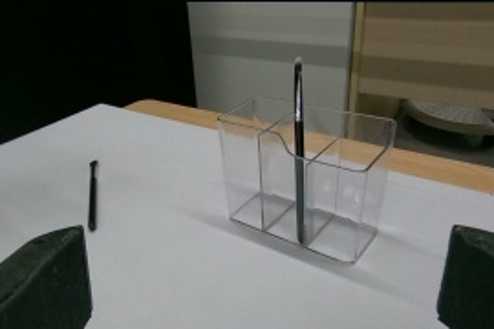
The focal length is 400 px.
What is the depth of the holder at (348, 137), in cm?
33.8
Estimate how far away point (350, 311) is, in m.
0.28
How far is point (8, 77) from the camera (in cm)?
122.3
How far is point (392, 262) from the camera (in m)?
0.32
